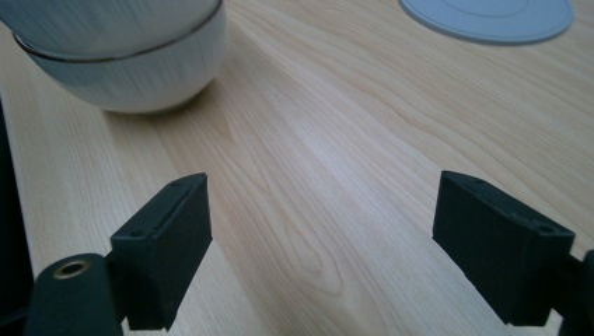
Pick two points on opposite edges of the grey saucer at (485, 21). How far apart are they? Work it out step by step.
Real size ≈ 13.3 cm
Opposite edges: (422, 22), (570, 22)
Size in the image = 570 - 422 = 148 px
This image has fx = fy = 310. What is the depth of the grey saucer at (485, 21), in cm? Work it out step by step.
Distance = focal length · real size / size in the image = 310 · 13.3 / 148 = 27.9 cm
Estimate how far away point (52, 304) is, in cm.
5.0
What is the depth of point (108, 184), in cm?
18.1
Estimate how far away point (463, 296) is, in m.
0.141
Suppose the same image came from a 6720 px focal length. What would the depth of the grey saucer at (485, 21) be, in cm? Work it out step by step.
Distance = focal length · real size / size in the image = 6720 · 13.3 / 148 = 603.9 cm
